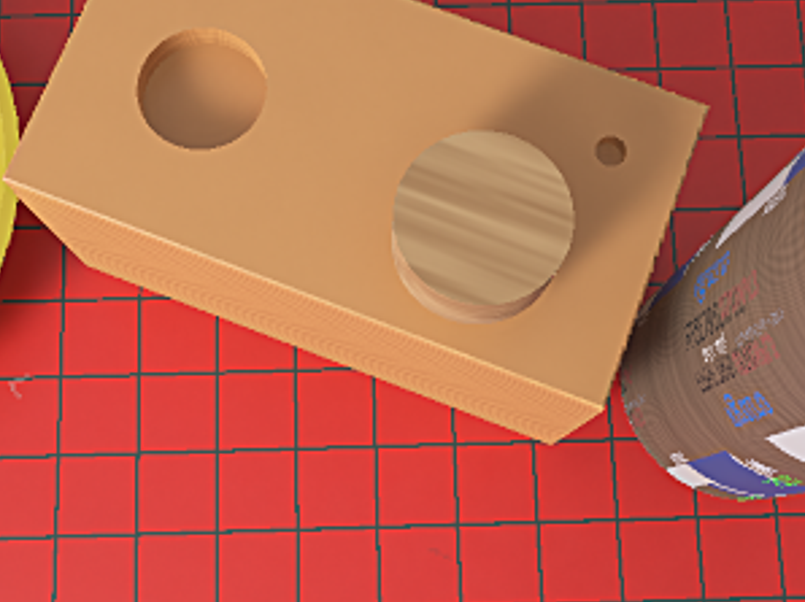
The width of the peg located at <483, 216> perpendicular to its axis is 3 centimetres.
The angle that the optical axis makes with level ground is 78 degrees.
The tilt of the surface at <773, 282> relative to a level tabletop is 90 degrees.
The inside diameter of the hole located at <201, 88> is 2 centimetres.
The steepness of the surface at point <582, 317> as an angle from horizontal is 0 degrees.
